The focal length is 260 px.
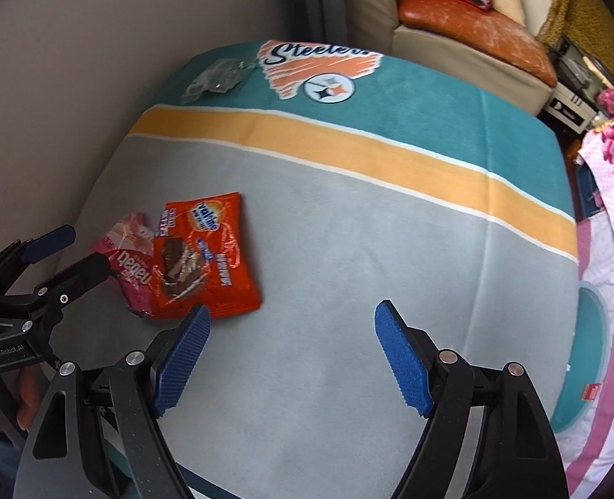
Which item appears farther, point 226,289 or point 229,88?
point 229,88

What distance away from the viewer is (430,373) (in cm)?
7.0

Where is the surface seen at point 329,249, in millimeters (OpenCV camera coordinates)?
(17, 0, 199)

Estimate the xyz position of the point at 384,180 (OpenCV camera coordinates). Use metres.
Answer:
(0.068, -0.060, 0.214)

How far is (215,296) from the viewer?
175 millimetres

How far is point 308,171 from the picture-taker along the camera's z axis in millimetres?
221

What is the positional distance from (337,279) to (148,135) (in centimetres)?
28.4

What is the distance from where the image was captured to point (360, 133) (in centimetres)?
23.1

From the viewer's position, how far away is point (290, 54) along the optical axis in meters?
0.274

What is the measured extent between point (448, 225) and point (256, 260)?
0.530 ft

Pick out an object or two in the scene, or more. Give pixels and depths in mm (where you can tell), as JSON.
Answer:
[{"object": "pink wrapper", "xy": [129, 253], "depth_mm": 176}, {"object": "teal bin", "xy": [585, 346]}, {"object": "orange wrapper", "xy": [209, 258], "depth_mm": 176}]

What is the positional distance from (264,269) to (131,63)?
39.9 centimetres

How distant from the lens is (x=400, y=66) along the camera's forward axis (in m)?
0.258

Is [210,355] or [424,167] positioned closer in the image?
[210,355]

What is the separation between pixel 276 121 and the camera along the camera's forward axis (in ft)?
0.793

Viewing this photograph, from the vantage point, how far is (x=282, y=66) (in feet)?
0.883

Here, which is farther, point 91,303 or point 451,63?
point 451,63

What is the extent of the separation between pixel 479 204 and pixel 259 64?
1.020 ft
